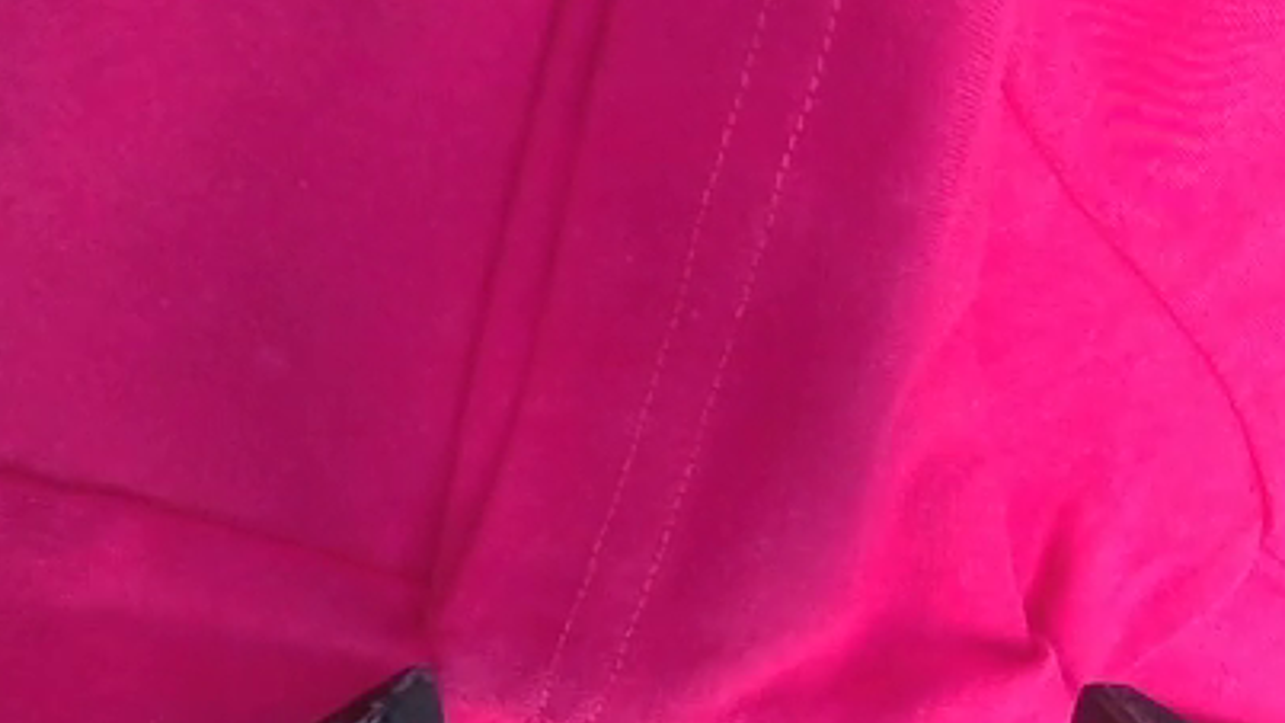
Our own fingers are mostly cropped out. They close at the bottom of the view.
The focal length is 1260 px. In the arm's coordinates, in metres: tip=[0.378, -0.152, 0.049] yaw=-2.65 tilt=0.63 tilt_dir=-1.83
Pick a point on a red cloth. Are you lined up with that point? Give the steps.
Red cloth: pixel (794, 276)
Where the gripper would land if lowered straight down: (722, 662)
Error right in the image ≈ 0.012 m
Error up in the image ≈ 0.047 m
Image right, in the arm's axes = (cos(yaw), sin(yaw)) = (cos(-2.65), sin(-2.65)) = (-0.882, -0.472)
Image up, in the arm's axes = (-sin(yaw), cos(yaw)) = (0.472, -0.882)
Move = error right × image right + error up × image up = 0.012 × (-0.882, -0.472) + 0.047 × (0.472, -0.882) = (0.012, -0.047) m
Goal = tip + move = (0.378, -0.152) + (0.012, -0.047) = (0.390, -0.199) m
Distance to move = √(0.012² + (-0.047)²) = 0.049 m
Lined up (within 0.02 m)? 0.049 ≥ 0.02, so no
